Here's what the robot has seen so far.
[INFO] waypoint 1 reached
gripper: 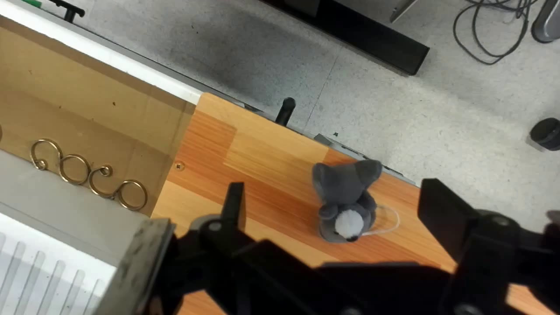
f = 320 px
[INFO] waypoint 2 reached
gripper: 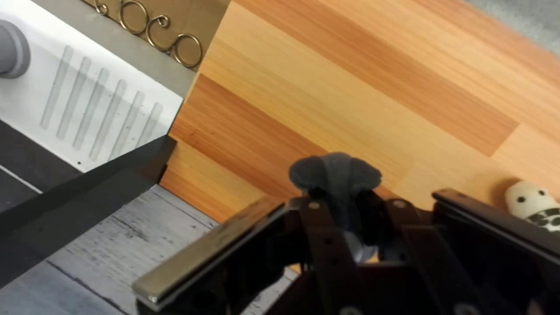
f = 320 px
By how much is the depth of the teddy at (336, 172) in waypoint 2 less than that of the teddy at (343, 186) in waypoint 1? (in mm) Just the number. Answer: 54
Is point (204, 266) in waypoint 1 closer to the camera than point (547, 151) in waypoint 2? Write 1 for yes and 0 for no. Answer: 1
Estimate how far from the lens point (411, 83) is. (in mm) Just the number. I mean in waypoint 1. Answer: 804
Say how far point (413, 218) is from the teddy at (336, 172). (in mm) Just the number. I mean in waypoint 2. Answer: 46
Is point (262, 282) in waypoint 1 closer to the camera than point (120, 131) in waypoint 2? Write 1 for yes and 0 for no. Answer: 1
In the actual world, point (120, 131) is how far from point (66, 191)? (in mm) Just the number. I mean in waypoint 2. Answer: 120
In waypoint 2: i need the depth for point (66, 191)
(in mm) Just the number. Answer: 177
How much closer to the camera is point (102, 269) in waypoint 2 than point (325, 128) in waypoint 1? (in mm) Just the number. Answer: 635
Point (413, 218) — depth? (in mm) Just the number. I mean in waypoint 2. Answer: 118
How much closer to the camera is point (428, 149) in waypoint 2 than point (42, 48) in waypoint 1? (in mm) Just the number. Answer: 99
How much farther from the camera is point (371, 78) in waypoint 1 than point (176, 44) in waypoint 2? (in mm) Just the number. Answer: 447
